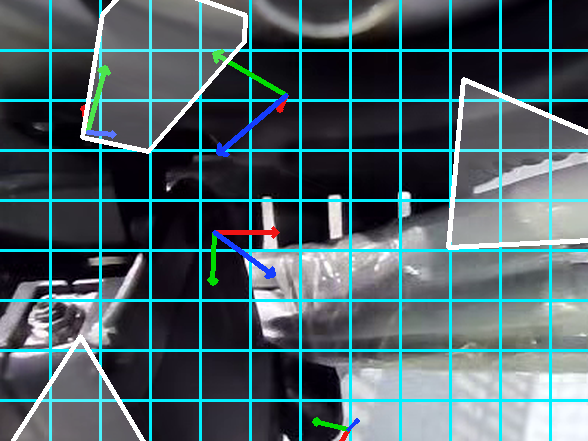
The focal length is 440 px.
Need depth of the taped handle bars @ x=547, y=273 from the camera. around 6.4 cm
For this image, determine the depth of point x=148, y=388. around 5.1 cm
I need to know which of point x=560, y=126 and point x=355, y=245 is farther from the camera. point x=355, y=245
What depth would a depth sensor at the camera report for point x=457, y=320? around 7.0 cm
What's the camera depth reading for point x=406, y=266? around 7.4 cm
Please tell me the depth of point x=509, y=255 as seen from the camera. around 6.6 cm
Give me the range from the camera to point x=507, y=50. around 5.0 cm
